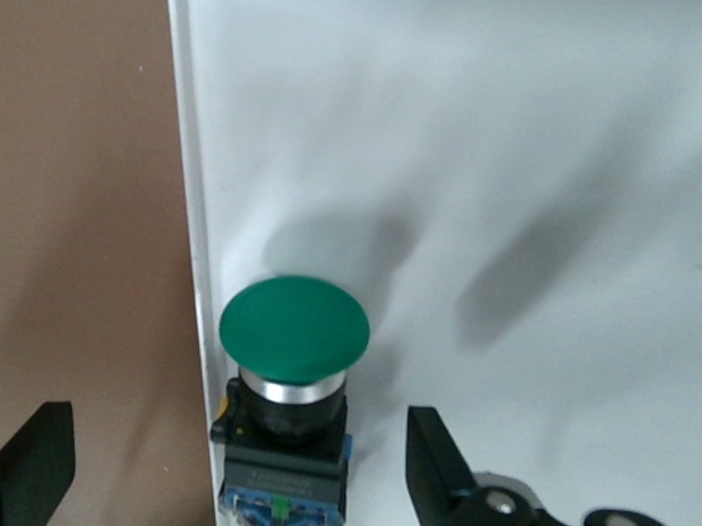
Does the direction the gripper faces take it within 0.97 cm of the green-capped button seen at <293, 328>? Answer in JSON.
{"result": false}

